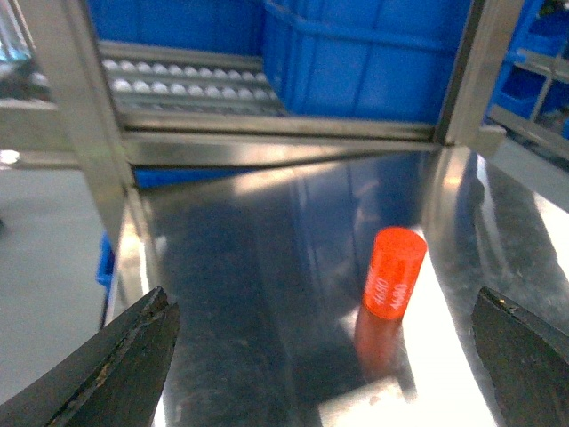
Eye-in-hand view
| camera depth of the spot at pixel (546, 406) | 7 centimeters |
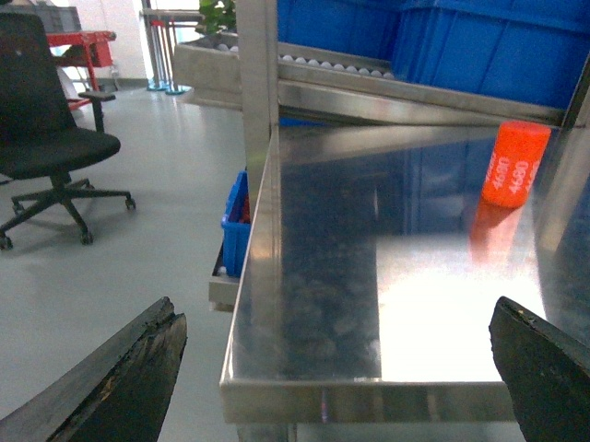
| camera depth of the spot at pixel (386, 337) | 24 centimeters |
